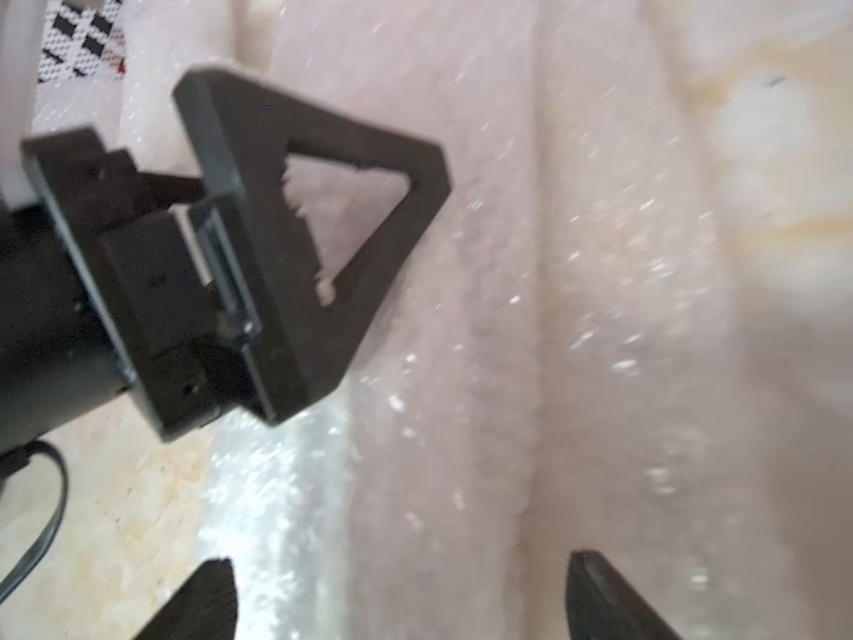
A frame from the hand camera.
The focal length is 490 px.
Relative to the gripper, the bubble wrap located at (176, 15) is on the left.
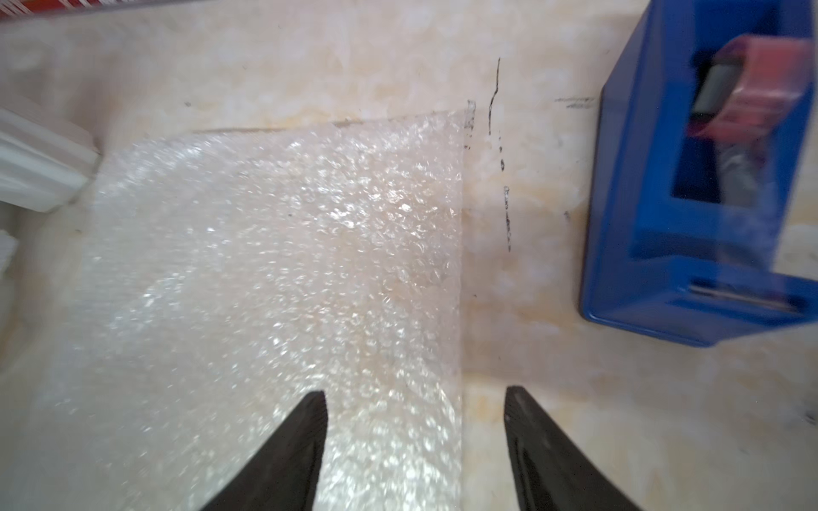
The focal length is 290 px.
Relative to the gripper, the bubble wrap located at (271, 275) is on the left.
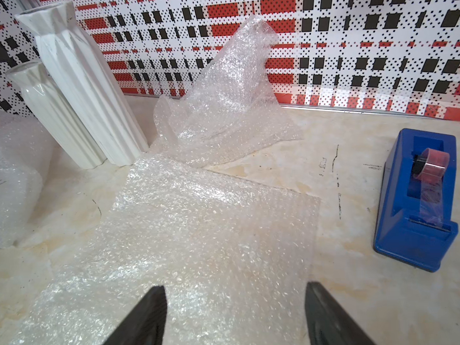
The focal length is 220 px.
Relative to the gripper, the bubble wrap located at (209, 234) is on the left.
